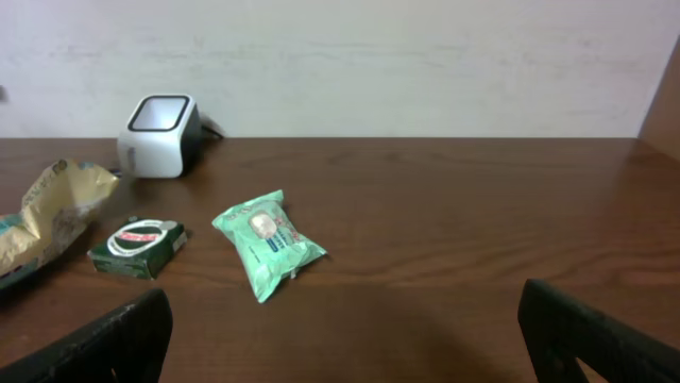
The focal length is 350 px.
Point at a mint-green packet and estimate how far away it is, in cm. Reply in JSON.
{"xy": [274, 249], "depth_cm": 31.4}
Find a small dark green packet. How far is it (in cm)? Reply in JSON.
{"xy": [140, 248], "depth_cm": 32.3}
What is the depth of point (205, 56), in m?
0.540
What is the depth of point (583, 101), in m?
0.587
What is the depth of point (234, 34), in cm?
52.4
